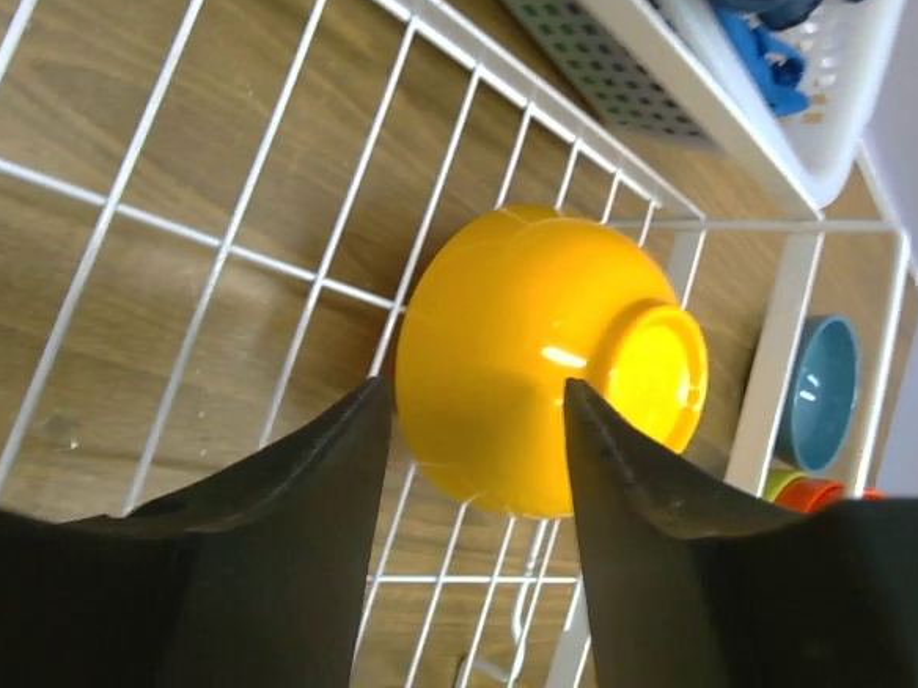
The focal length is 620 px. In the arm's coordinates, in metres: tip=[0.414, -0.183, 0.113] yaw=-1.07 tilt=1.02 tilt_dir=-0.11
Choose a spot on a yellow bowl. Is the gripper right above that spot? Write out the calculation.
Yellow bowl: at (538, 296)
Spot straight below the gripper: (304, 351)
Gap right in the image ≈ 0.030 m
Gap up in the image ≈ 0.022 m
Image right, in the arm's axes = (cos(yaw), sin(yaw)) = (cos(-1.07), sin(-1.07)) = (0.480, -0.877)
Image up, in the arm's axes = (-sin(yaw), cos(yaw)) = (0.877, 0.480)
Move = gap right × image right + gap up × image up = 0.030 × (0.480, -0.877) + 0.022 × (0.877, 0.480) = (0.034, -0.016) m
Goal = tip + move = (0.414, -0.183) + (0.034, -0.016) = (0.448, -0.199) m
Distance to move = √(0.034² + (-0.016)²) = 0.038 m
Lined up (within 0.02 m)? 0.038 ≥ 0.02, so no
